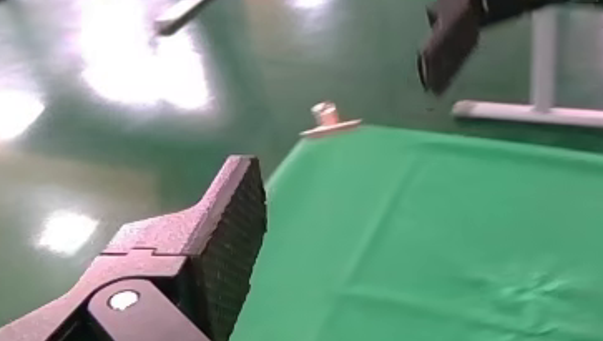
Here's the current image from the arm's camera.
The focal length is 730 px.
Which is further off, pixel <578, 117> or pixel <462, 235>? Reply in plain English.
Comparing pixel <462, 235> and pixel <578, 117>, the more distant object is pixel <578, 117>.
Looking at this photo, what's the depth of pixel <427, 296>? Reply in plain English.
The camera is separated from pixel <427, 296> by 0.73 metres.
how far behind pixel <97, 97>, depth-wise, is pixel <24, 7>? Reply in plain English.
How much farther pixel <24, 7> is than pixel <97, 97> from the camera: 0.72 metres.
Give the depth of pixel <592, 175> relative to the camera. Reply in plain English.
The distance between the lens and pixel <592, 175> is 0.85 metres.
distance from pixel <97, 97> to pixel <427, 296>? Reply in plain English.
From pixel <97, 97> to pixel <427, 296> it is 2.23 metres.
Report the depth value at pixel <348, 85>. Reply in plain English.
From the viewpoint of this photo, pixel <348, 85> is 2.62 metres away.
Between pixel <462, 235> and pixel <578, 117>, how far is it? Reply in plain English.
The distance of pixel <578, 117> from pixel <462, 235> is about 1.57 metres.
